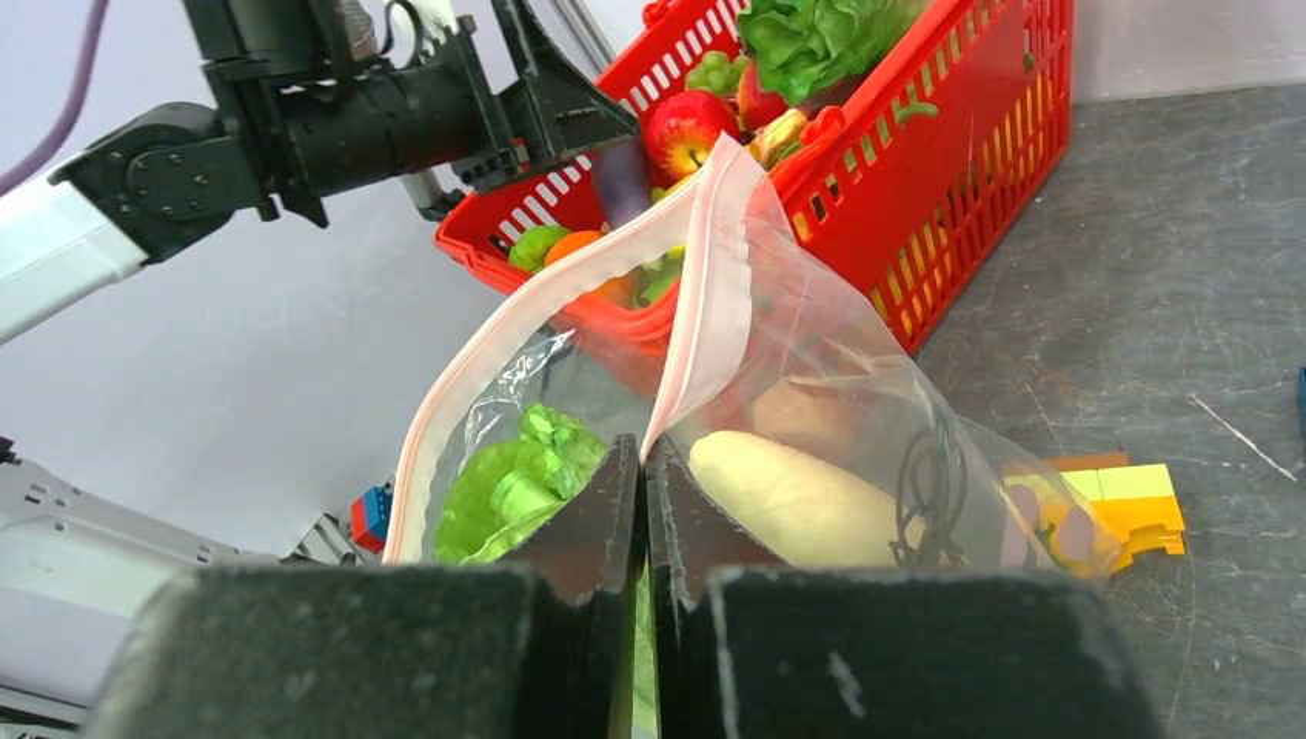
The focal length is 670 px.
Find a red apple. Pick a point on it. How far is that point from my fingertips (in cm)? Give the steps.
Where the fingertips would meet: at (642, 446), depth ≈ 15.0 cm
Red apple: at (692, 119), depth ≈ 52.3 cm
Ahead = object depth − fingertip depth = 52.3 − 15.0 = 37.3 cm
Right of the fingertips ≈ 3.5 cm
Down from the fingertips ≈ -21.6 cm
Total distance = √(ahead² + right² + down²) = √(37.3² + 3.5² + (-21.6)²) = 43.2 cm
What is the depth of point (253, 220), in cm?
73.5
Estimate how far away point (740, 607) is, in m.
0.03
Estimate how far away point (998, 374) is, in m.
0.47
